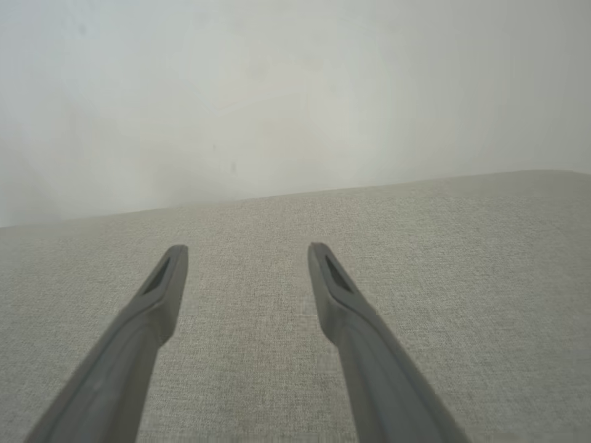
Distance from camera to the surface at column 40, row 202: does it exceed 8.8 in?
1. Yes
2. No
1
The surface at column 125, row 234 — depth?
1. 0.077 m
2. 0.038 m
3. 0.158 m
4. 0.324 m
4
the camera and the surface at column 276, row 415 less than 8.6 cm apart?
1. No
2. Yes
1
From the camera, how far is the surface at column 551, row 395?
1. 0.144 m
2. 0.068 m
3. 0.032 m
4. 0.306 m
1
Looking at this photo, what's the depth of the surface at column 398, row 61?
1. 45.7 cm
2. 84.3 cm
1
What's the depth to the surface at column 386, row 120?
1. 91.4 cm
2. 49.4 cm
2
